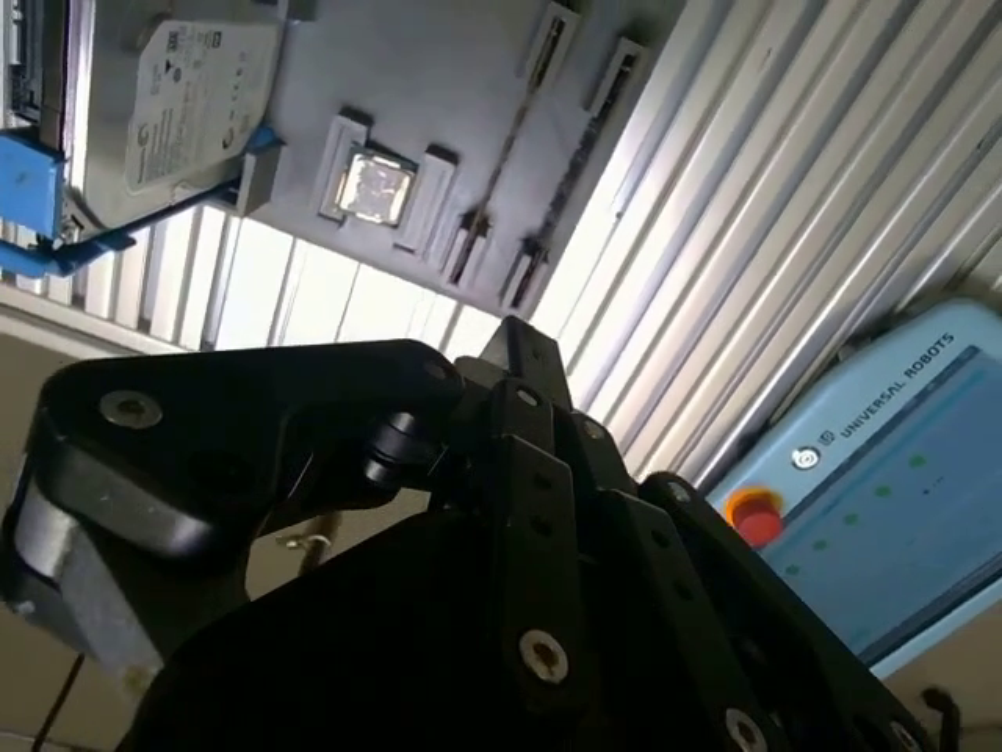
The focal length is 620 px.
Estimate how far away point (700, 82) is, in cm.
30.9
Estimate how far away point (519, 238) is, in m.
0.341
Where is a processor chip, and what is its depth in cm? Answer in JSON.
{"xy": [373, 188], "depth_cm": 32.3}
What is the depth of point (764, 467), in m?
0.384
